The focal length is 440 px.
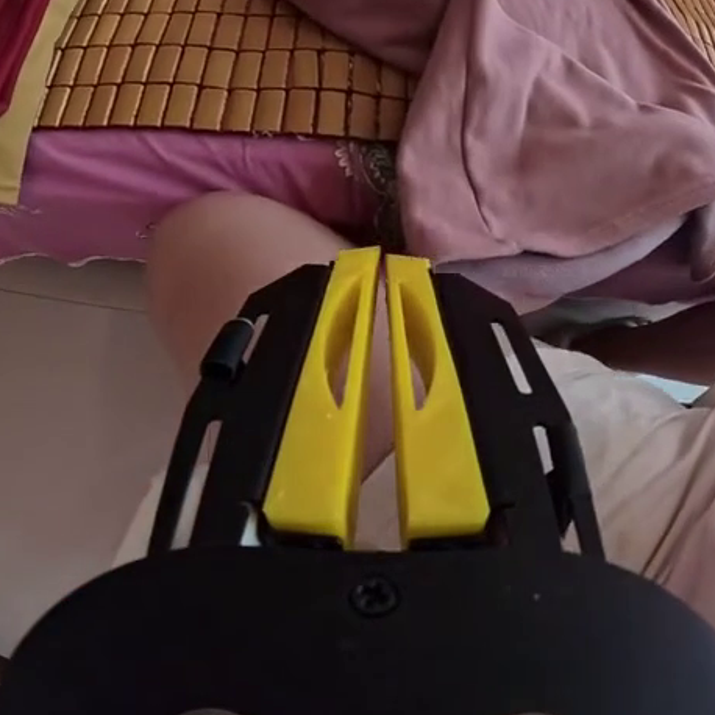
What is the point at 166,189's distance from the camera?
329mm

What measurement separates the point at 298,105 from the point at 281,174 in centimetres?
5.8

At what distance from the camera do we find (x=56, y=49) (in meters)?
0.29

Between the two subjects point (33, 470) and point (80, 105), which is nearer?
point (80, 105)

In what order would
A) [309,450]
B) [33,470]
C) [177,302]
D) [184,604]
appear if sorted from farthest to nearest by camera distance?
[33,470]
[177,302]
[309,450]
[184,604]

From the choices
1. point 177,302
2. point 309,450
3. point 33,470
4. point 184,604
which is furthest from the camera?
point 33,470

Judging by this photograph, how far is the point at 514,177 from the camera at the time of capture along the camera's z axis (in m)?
0.32

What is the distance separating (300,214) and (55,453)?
0.78 meters

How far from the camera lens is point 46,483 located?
0.77 meters

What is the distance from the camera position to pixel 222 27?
0.31 m

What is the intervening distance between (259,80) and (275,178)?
3.53 inches

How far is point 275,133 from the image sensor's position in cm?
31.0

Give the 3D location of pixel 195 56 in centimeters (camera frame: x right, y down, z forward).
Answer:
(-14.7, -24.9, 30.5)

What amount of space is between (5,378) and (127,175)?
726 mm

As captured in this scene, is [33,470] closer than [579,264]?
No

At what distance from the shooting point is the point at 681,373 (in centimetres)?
62.3

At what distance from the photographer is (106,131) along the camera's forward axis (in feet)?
0.99

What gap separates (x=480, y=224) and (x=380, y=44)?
0.18m

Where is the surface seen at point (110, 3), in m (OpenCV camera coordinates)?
(-0.255, -0.323, 0.296)

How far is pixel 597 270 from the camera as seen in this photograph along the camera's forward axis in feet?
1.14

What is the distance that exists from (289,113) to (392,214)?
4.67 inches

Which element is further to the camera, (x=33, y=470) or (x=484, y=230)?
(x=33, y=470)

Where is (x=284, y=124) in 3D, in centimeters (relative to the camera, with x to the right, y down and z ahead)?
(-6.1, -18.0, 31.0)
